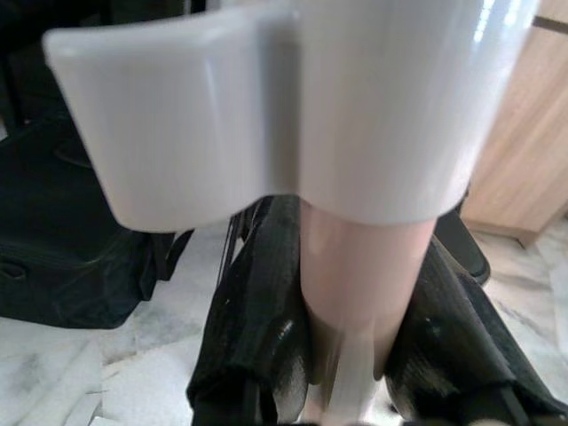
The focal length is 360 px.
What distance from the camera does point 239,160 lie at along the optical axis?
6.3 centimetres

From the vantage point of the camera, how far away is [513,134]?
35.72 inches

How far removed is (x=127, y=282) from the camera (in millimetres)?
678

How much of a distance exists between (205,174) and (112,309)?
736mm

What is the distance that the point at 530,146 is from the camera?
912 millimetres

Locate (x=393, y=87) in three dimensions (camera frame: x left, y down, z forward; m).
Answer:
(-0.015, -0.017, 0.050)

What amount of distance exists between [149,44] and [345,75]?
1.10 inches

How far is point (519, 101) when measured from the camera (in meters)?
0.875

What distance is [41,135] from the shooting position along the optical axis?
2.609 feet

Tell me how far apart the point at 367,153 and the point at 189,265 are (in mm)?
884

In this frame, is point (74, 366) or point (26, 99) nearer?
point (74, 366)

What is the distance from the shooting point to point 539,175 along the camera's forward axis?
94.9 cm

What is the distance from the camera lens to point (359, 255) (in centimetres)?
6.0

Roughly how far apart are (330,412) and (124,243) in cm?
61.4

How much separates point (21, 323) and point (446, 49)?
2.927 feet

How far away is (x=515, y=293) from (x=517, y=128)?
1.514 feet

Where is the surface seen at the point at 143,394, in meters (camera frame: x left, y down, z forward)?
(0.268, 0.343, 0.658)

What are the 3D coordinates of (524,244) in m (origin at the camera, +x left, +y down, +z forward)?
(-0.725, 0.107, 1.095)

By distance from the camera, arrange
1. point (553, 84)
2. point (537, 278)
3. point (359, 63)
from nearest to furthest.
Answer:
point (359, 63) → point (553, 84) → point (537, 278)

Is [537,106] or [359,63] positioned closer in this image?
[359,63]

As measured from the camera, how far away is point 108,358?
2.267 feet

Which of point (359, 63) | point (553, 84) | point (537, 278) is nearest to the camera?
point (359, 63)

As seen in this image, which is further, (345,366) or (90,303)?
(90,303)
